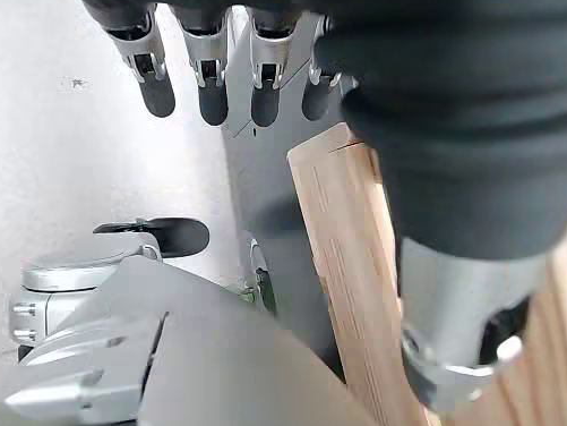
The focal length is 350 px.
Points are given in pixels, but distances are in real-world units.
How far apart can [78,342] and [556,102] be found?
0.457 ft

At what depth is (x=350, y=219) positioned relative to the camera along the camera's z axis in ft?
0.708

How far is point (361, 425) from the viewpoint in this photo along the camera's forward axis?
4.08 inches

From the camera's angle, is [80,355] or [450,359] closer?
[450,359]

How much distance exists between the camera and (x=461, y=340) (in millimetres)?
77

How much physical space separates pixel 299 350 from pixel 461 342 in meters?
0.059

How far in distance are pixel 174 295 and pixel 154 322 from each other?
0.024 meters

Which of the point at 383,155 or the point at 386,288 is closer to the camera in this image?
the point at 383,155

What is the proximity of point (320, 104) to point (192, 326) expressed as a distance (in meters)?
0.122

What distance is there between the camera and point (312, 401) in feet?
0.324

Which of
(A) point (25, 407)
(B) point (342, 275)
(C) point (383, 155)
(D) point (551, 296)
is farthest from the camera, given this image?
(B) point (342, 275)

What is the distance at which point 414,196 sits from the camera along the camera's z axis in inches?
2.61

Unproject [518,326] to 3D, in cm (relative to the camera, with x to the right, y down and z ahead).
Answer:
(4.9, 2.4, 7.7)

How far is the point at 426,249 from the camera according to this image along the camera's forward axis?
7.1 centimetres

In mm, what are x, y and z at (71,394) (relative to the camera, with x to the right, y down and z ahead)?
(-59, 51, 94)

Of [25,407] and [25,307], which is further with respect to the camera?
[25,307]

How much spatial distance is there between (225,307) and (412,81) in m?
0.113

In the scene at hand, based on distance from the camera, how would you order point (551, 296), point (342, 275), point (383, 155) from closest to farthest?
point (383, 155) → point (551, 296) → point (342, 275)

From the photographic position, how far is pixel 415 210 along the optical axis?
68 mm

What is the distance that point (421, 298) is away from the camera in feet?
0.252

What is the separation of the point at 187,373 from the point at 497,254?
8.4cm

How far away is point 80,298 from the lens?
0.778ft

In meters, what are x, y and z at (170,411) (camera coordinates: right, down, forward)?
(-0.029, 0.050, 0.087)
